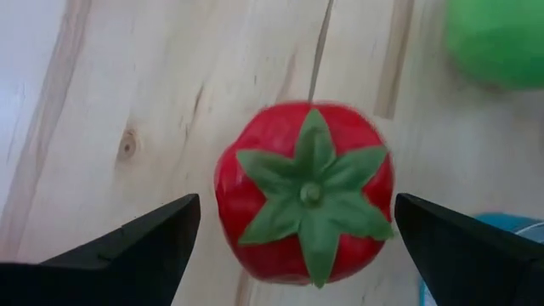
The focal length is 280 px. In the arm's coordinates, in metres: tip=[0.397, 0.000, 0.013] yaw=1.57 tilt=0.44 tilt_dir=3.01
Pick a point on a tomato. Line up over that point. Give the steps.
Tomato: pixel (303, 195)
Spot straight below the gripper: (299, 203)
Gap right in the picture ≈ -0.003 m
Gap up in the picture ≈ 0.005 m
Picture right, in the arm's axes = (cos(yaw), sin(yaw)) = (cos(1.57), sin(1.57)) = (0.001, 1.000)
Picture up, in the arm's axes = (-sin(yaw), cos(yaw)) = (-1.000, 0.001)
Move = gap right × picture right + gap up × picture up = -0.003 × (0.001, 1.000) + 0.005 × (-1.000, 0.001) = (-0.005, -0.003) m
New position = tip + move = (0.397, 0.000) + (-0.005, -0.003) = (0.392, -0.003) m
Distance to move = √((-0.005)² + (-0.003)²) = 0.006 m
Already lined up (within 0.02 m)? 0.006 < 0.02, so yes
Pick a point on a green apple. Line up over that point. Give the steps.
Green apple: pixel (498, 38)
Spot straight below the gripper: (299, 203)
Gap right in the picture ≈ 0.077 m
Gap up in the picture ≈ 0.063 m
Picture right, in the arm's axes = (cos(yaw), sin(yaw)) = (cos(1.57), sin(1.57)) = (0.001, 1.000)
Picture up, in the arm's axes = (-sin(yaw), cos(yaw)) = (-1.000, 0.001)
Move = gap right × picture right + gap up × picture up = 0.077 × (0.001, 1.000) + 0.063 × (-1.000, 0.001) = (-0.063, 0.077) m
New position = tip + move = (0.397, 0.000) + (-0.063, 0.077) = (0.334, 0.077) m
Distance to move = √((-0.063)² + 0.077²) = 0.099 m
Already lined up (within 0.02 m)? 0.099 ≥ 0.02, so no
